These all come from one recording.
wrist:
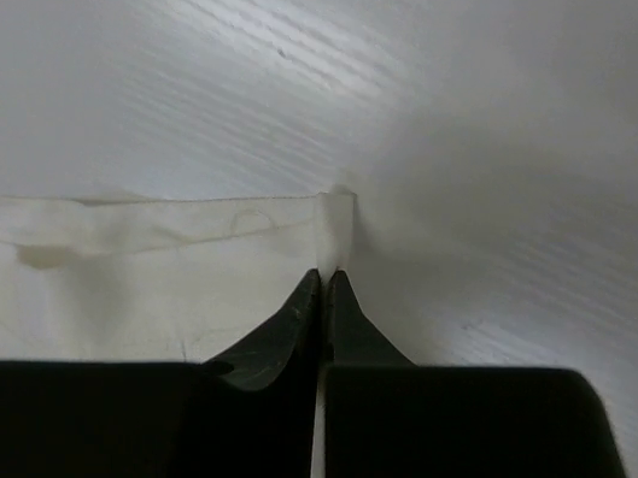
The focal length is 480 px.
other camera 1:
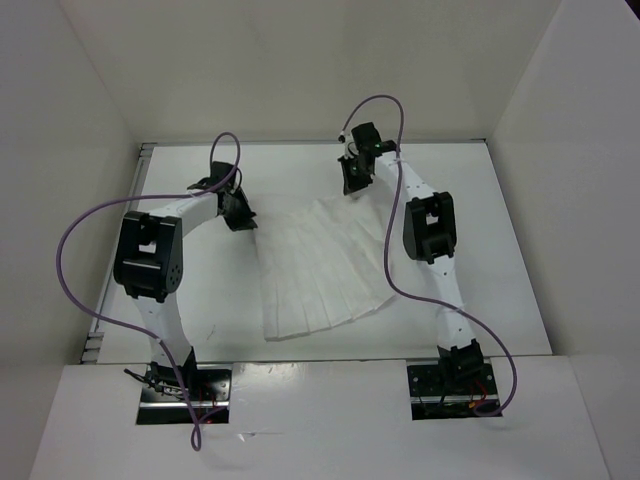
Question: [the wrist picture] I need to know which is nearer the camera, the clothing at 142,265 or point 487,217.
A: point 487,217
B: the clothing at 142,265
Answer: A

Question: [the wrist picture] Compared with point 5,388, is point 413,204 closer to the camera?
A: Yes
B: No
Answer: B

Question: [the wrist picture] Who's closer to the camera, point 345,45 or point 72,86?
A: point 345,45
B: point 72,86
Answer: A

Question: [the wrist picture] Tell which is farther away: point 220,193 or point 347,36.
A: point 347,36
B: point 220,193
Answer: B

